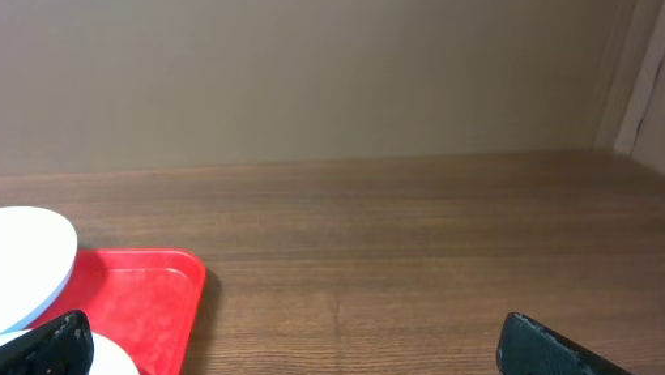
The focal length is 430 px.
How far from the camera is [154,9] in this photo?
0.501 meters

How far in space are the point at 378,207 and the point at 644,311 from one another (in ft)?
0.841

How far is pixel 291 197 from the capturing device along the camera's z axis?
1.717 ft

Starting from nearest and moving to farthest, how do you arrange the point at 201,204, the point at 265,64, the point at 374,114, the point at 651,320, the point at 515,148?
the point at 651,320 < the point at 201,204 < the point at 265,64 < the point at 374,114 < the point at 515,148

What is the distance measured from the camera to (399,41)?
56.3 centimetres

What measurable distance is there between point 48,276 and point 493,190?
0.496m

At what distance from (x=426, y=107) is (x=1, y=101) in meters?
0.582

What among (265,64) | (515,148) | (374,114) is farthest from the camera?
(515,148)

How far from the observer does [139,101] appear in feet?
1.808

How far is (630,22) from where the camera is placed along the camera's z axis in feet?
1.950

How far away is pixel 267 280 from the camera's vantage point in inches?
15.24

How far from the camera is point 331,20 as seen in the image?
53.9 cm

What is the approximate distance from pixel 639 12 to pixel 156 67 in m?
0.644

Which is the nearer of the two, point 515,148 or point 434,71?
point 434,71

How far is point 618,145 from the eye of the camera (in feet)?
2.206

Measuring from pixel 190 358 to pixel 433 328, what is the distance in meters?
0.188

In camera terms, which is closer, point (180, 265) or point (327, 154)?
point (180, 265)

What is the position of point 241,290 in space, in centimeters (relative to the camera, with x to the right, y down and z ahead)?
(-8.2, 9.2, 37.3)

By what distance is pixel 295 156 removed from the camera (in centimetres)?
61.9

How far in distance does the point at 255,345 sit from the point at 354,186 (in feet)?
0.915

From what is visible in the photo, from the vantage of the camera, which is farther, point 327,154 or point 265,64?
point 327,154

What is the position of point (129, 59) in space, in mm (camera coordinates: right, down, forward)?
(-263, -166, 524)

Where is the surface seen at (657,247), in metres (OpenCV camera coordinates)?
(0.323, 0.060, 0.451)
